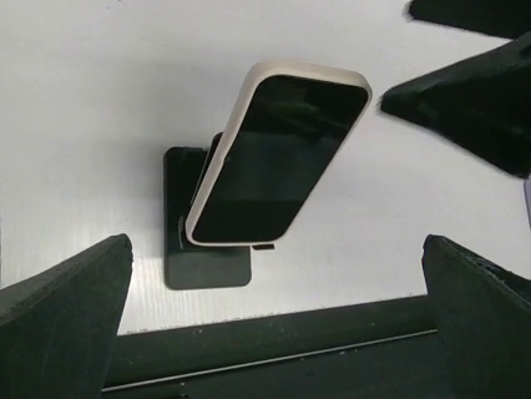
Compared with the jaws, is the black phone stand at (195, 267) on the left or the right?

Confirmed: left.

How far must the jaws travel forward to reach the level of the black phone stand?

About 11.5 centimeters along the axis.

